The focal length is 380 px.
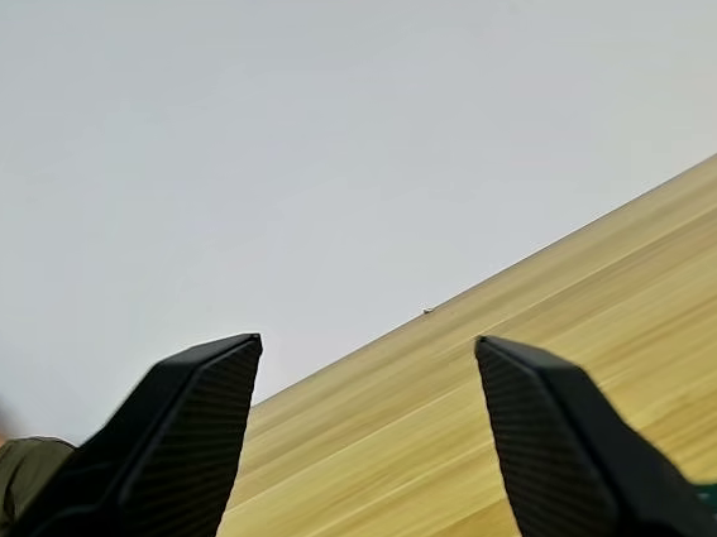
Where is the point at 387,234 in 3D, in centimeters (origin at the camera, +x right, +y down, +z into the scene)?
(5.2, -6.0, 69.3)

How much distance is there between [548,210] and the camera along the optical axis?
0.70 metres

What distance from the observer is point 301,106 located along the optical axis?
0.66m

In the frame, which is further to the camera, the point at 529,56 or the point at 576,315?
the point at 529,56

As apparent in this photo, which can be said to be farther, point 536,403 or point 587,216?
point 587,216

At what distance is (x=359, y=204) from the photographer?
684 millimetres

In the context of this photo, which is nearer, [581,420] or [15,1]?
[581,420]

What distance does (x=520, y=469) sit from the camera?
0.07 m

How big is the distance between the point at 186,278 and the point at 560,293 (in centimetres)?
63.4

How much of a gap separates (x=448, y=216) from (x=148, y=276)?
1.853 feet

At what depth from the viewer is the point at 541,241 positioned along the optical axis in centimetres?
70.9

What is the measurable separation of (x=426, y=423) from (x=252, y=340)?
37.3cm

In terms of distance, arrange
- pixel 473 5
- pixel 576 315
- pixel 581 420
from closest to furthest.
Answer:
pixel 581 420 → pixel 576 315 → pixel 473 5

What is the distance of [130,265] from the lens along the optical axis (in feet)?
2.35

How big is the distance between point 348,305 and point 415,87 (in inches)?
15.05

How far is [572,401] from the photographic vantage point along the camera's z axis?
0.06 metres

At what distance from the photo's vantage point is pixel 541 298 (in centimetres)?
57.4

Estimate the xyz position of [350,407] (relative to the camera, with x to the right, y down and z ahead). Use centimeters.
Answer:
(-1.1, 20.4, 54.3)

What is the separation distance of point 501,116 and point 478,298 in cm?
30.9

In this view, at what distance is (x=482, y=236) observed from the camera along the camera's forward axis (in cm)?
70.1

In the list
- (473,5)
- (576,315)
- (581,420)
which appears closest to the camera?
(581,420)

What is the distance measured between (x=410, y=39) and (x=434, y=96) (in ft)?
0.30

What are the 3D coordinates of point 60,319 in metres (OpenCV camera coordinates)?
(-0.589, 0.100, 0.744)
